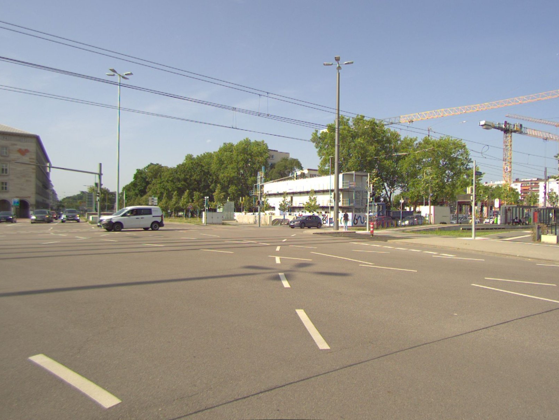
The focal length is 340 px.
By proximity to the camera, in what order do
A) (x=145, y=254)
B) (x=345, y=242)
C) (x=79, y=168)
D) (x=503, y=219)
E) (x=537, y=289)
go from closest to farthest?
(x=537, y=289)
(x=145, y=254)
(x=345, y=242)
(x=79, y=168)
(x=503, y=219)

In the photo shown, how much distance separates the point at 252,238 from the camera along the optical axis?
17369mm

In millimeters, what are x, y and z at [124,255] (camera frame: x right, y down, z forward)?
(-4506, 1273, 10075)

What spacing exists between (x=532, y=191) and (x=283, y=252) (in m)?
61.1

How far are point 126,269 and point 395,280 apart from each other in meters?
6.15

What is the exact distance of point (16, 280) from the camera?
6.68m

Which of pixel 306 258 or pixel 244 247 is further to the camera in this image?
pixel 244 247

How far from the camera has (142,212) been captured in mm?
25819

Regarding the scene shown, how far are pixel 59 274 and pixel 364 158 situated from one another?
67.0 meters

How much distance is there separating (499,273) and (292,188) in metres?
62.8

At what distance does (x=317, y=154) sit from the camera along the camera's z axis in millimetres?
77600

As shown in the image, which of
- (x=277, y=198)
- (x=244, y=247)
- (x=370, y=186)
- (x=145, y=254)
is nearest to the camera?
(x=145, y=254)

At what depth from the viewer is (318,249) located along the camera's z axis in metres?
12.9

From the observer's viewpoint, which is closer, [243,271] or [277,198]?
[243,271]

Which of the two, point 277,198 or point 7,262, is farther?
point 277,198

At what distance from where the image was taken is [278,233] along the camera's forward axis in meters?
20.5

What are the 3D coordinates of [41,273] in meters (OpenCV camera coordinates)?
(-4.99, 1.28, 7.32)

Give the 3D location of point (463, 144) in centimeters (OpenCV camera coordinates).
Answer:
(3903, -1341, 7215)

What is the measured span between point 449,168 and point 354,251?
6586 cm

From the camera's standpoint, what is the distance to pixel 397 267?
30.5 ft

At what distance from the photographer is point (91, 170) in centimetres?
3653

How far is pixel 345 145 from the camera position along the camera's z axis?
75093 millimetres

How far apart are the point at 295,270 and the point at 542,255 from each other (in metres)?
9.35
